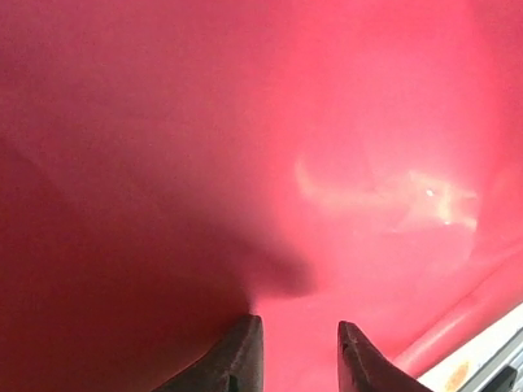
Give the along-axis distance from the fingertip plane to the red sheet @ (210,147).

approx. 1.1 centimetres

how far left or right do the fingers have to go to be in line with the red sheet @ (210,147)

left 2.0 centimetres

